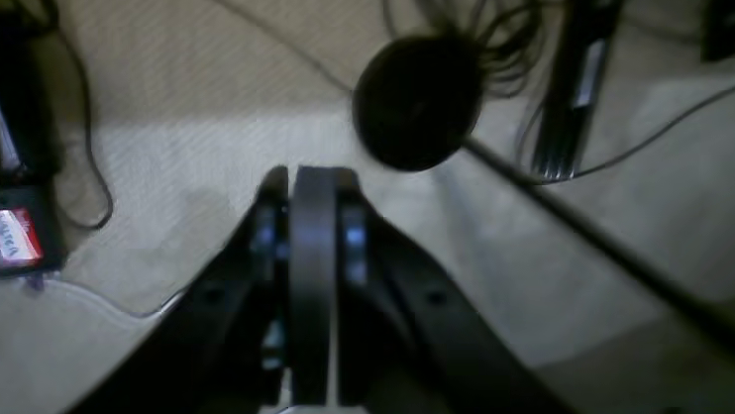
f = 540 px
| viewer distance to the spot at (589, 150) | 41.8 cm |
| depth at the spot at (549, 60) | 41.2 cm |
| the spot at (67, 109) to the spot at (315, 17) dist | 16.3 cm |
